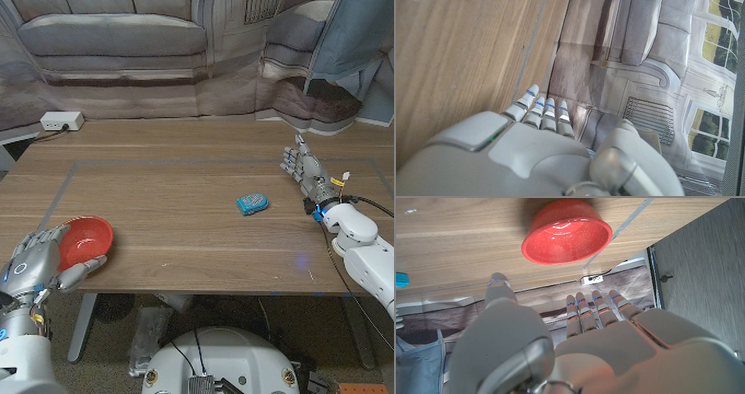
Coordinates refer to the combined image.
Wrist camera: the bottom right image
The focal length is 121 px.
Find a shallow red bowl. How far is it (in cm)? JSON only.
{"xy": [566, 232], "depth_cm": 26.7}
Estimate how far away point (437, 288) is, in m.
0.486
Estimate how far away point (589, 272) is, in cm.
72.1
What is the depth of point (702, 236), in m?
1.230
